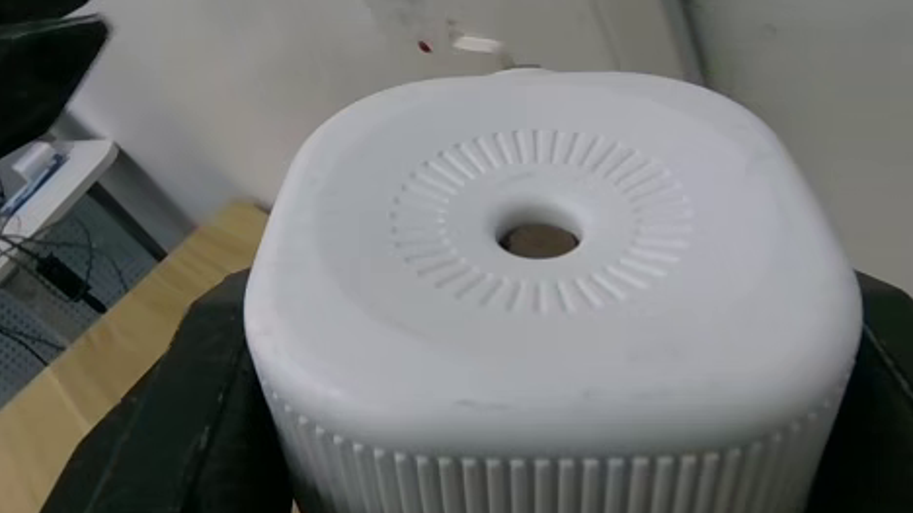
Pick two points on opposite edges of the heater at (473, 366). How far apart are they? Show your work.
Physical span ≈ 5.0 cm
Endpoints: (256, 366), (853, 366)
Apparent span = 853 - 256 = 597 px
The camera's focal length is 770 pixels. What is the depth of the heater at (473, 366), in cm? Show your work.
Depth = focal length × physical span / apparent span = 770 × 5.0 / 597 = 6.4 cm
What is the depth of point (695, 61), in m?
0.173
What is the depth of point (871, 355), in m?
0.070
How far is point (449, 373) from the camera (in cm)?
6.0
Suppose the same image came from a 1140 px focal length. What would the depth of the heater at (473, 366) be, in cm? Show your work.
Depth = focal length × physical span / apparent span = 1140 × 5.0 / 597 = 9.5 cm
